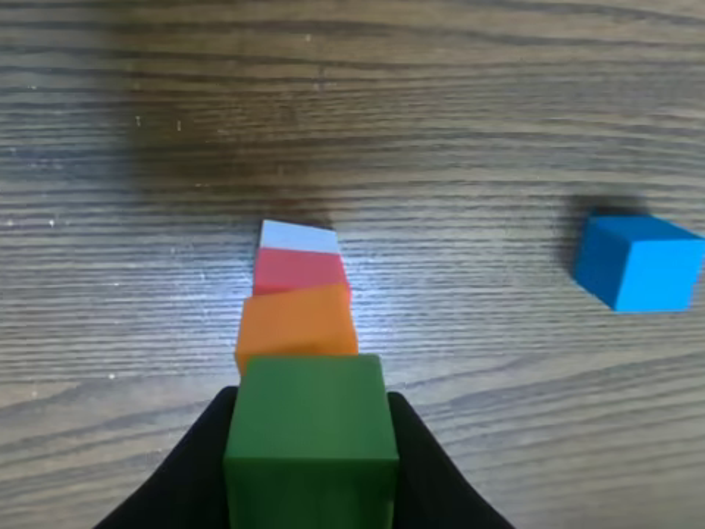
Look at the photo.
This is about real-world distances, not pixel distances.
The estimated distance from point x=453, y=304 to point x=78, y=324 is 14.4 cm.
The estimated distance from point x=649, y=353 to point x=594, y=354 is 2.4 cm.
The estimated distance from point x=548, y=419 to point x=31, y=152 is 23.0 cm.
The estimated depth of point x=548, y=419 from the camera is 22.0 cm.
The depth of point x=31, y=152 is 14.8 cm.
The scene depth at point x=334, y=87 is 15.4 cm.
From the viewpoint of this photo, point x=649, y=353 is 21.2 cm away.
